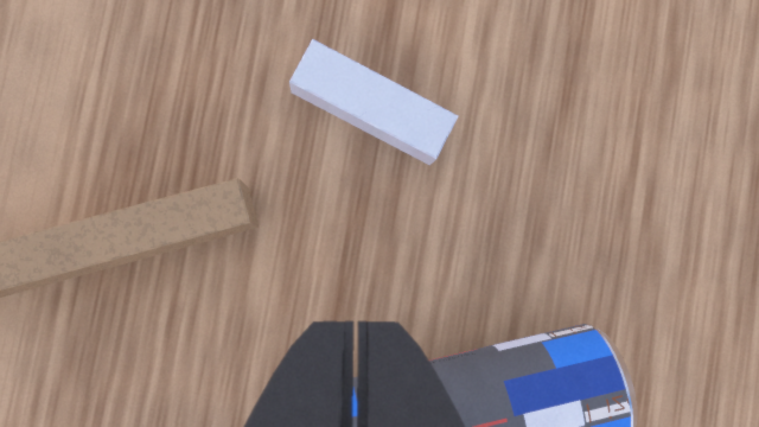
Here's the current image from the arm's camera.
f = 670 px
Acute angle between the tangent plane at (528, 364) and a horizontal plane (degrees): 46
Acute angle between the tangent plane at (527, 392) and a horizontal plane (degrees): 22
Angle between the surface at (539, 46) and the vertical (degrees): 90
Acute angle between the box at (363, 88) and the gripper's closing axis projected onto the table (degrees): 27
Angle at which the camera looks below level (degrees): 84
